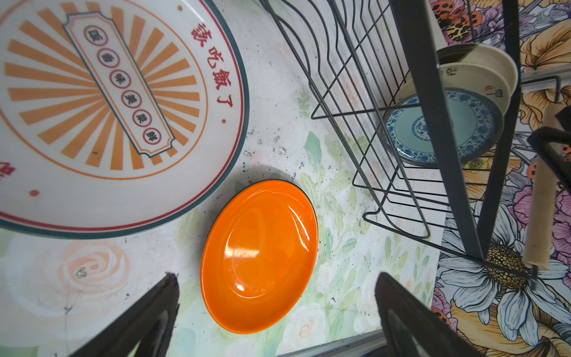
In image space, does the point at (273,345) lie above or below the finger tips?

In the photo, the point at (273,345) is below the finger tips.

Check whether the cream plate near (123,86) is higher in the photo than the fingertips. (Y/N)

Y.

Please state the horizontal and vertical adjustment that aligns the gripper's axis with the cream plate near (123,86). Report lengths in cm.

To center the cream plate near (123,86) on the tool axis, the gripper moves 10.2 cm left and 7.5 cm up.

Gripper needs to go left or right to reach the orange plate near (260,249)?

Relative to the end effector, the orange plate near (260,249) falls on the left.

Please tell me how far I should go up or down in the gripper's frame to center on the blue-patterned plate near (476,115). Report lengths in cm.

The up/down offset of the blue-patterned plate near (476,115) from the tool axis, in the gripper frame, is 2.7 cm up.

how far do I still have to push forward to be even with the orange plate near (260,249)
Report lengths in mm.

In the gripper's forward direction, the gap from the tips to the orange plate near (260,249) measures 107 mm.

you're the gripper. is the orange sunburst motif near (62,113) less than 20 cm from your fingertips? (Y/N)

Y.

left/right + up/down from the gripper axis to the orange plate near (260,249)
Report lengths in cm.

The alignment correction needed for the orange plate near (260,249) in the gripper frame is 1.8 cm left and 9.0 cm down.

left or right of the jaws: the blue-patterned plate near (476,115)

The blue-patterned plate near (476,115) lies to the gripper's right.

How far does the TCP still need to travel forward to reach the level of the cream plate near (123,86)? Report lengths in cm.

To be level with the cream plate near (123,86), the gripper must still advance 8.5 cm.

